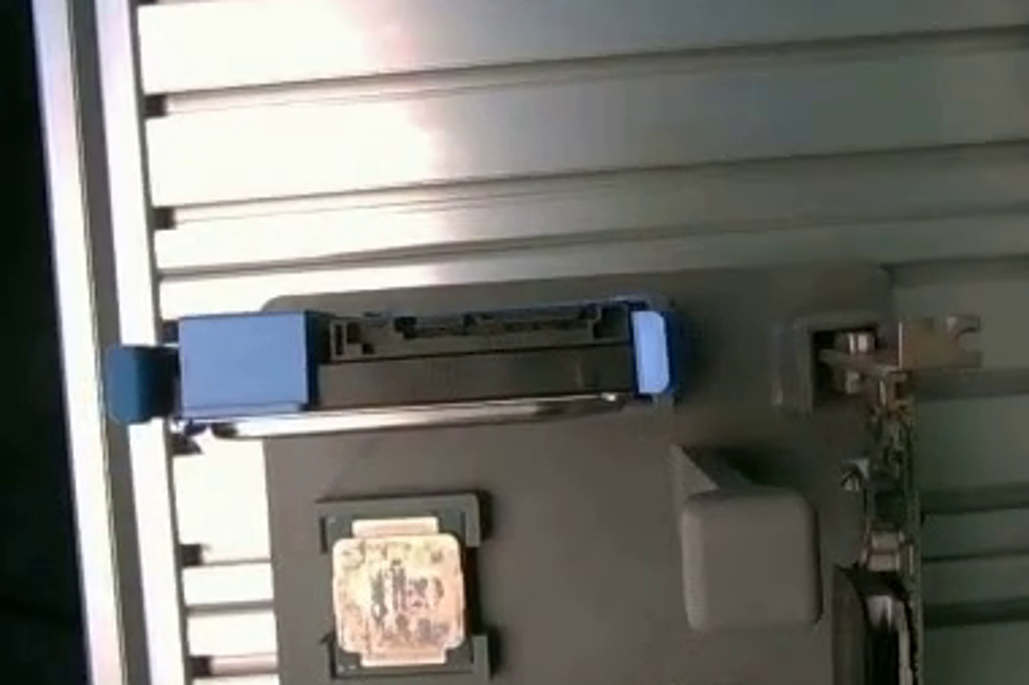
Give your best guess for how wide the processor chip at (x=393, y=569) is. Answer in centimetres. Roughly 4 centimetres
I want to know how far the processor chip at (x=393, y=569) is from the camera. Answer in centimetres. Roughly 35 centimetres
